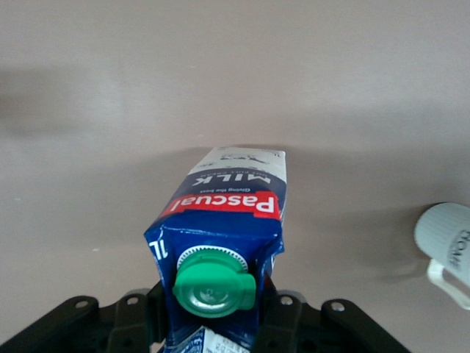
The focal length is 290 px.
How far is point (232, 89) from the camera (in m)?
0.33
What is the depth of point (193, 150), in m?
0.35
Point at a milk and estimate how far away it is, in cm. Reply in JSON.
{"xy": [220, 212], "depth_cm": 13.3}
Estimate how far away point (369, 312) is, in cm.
40.6
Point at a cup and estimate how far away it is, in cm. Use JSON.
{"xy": [447, 239], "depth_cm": 32.1}
